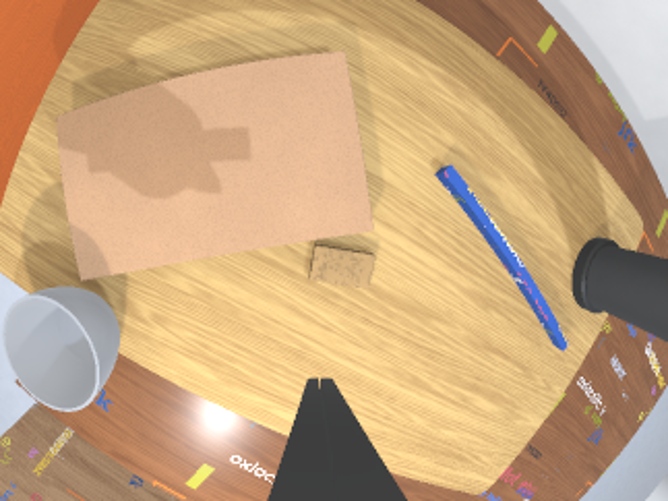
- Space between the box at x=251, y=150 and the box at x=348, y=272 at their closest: 6 mm
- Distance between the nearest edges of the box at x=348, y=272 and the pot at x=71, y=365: 177 mm
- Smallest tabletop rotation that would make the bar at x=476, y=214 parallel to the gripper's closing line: 45 degrees
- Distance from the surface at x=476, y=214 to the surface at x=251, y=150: 200 mm
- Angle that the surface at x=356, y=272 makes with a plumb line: 90 degrees
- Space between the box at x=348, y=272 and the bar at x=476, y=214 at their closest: 91 mm
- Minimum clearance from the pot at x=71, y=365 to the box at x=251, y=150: 8 mm
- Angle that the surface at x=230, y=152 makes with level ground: 0 degrees
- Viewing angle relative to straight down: 12 degrees
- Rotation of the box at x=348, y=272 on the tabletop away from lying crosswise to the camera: 10 degrees
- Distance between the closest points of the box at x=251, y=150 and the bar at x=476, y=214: 71 mm
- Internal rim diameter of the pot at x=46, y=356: 100 mm
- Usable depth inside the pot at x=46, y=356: 71 mm
